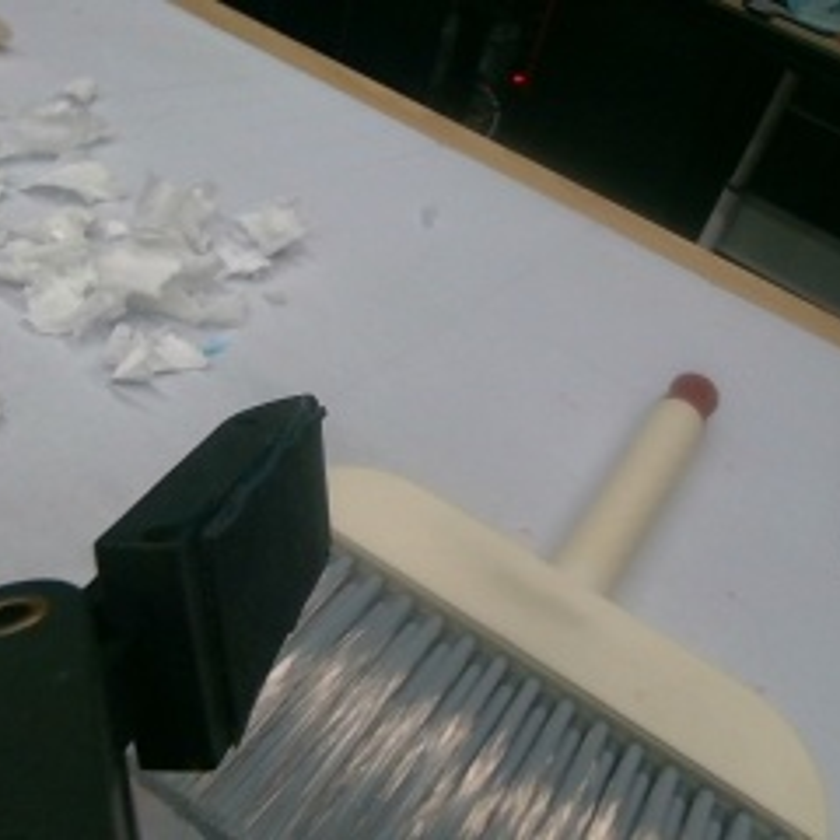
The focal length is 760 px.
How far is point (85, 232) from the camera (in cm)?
30.2
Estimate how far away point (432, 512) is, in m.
0.23
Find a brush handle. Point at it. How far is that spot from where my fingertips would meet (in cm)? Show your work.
Where the fingertips would meet: pixel (590, 464), depth ≈ 11.2 cm
Brush handle: pixel (600, 544), depth ≈ 25.6 cm
Forward = object depth - fingertip depth = 25.6 - 11.2 = 14.4 cm
Right of the fingertips ≈ 1.5 cm
Down from the fingertips ≈ 3.5 cm
Total distance = √(forward² + right² + down²) = √(14.4² + 1.5² + 3.5²) = 14.9 cm
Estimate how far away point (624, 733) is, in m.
0.20
